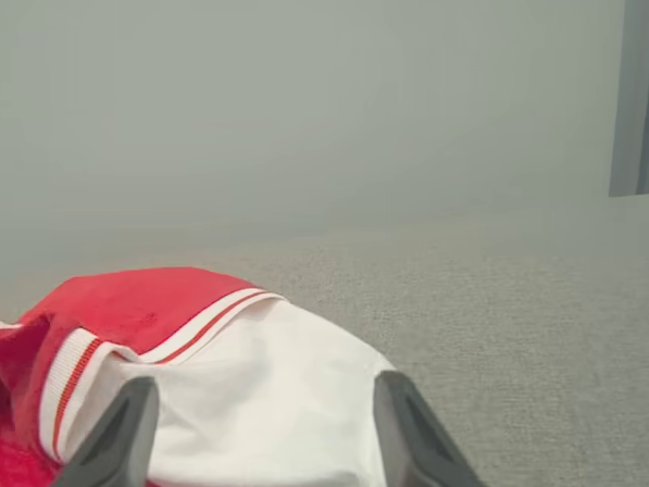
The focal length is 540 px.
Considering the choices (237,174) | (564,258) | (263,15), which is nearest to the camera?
(564,258)

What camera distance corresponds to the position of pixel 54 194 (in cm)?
77.9

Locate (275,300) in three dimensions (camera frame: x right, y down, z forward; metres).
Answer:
(-0.023, 0.026, 0.248)

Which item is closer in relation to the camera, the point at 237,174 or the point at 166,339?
the point at 166,339

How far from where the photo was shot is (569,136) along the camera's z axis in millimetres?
668

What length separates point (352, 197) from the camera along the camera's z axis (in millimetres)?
727

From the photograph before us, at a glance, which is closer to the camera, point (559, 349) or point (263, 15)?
point (559, 349)

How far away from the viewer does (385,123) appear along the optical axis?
0.684m

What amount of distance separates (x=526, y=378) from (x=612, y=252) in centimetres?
12.8

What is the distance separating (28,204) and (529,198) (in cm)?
69.9

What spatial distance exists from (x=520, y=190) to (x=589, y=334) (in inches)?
18.69

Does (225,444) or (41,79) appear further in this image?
(41,79)

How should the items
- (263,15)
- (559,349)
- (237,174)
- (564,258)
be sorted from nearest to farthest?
(559,349) → (564,258) → (263,15) → (237,174)

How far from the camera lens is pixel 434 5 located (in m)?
0.628

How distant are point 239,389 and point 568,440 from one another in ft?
0.396

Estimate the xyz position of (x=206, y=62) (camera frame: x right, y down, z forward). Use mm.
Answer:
(-145, -214, 678)

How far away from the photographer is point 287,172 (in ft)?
2.372

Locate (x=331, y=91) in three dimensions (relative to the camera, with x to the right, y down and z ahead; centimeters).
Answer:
(0.4, -17.3, 67.5)

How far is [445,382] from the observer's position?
9.17 inches

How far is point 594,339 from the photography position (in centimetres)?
24.7

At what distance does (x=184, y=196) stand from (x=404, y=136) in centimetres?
30.2

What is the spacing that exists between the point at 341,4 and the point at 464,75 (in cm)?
15.4

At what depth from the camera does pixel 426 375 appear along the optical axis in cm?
23.9
